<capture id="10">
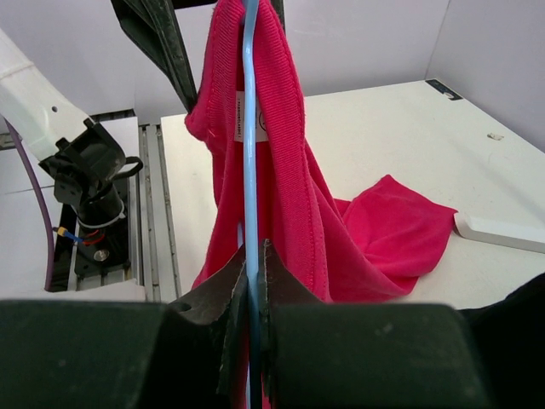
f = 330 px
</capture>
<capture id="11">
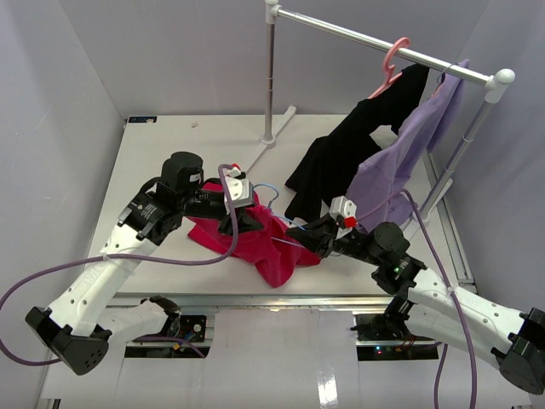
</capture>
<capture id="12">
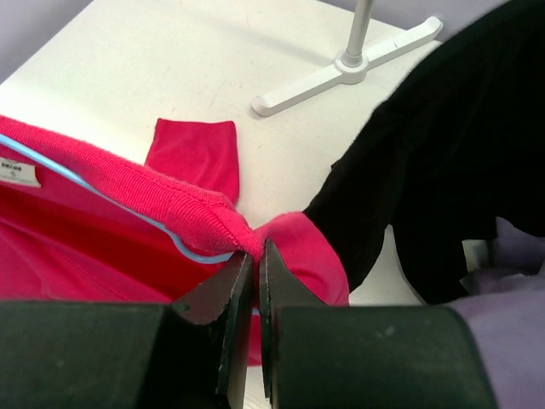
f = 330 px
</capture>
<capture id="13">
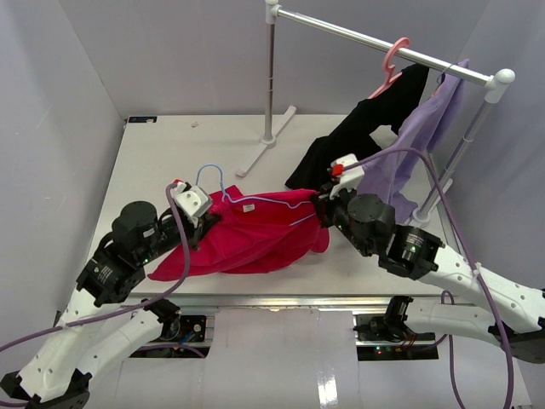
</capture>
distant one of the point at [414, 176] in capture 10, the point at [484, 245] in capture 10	the point at [414, 176] in capture 10
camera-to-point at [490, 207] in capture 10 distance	530 mm
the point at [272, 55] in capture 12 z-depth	604 mm
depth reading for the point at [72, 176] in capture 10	399 mm
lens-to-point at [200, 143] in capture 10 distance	652 mm
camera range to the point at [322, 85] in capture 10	820 mm
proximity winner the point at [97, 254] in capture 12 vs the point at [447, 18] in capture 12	the point at [97, 254] in capture 12
